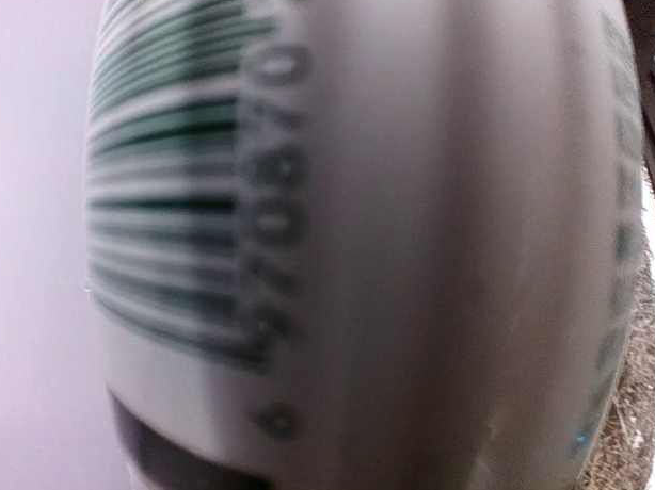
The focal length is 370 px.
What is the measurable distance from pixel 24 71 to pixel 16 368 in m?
0.503

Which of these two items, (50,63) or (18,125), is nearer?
(18,125)

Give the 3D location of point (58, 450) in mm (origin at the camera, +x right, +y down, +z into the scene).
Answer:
(-443, 342, 423)

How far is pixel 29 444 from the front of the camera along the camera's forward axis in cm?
38.6

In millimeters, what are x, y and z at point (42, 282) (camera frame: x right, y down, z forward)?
(-457, 62, 461)

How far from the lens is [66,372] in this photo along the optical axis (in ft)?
1.540

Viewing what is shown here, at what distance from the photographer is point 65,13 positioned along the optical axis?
489 mm

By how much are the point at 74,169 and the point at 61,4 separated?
14.23 inches

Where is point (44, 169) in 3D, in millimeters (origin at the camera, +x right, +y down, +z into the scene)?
(-473, -126, 476)

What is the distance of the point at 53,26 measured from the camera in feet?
1.553

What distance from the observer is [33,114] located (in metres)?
0.458

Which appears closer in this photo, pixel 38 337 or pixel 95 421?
pixel 38 337

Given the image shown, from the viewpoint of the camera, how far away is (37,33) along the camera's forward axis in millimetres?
448

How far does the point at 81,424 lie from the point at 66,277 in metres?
0.253

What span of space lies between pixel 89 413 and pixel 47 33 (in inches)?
27.57

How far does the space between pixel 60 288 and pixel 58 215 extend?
0.121m

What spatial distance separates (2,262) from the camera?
1.342 feet

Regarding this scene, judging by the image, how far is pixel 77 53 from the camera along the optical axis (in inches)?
20.44

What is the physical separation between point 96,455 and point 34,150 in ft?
1.755

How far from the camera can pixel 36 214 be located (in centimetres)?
46.3

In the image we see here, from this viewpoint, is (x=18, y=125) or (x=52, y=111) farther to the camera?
(x=52, y=111)
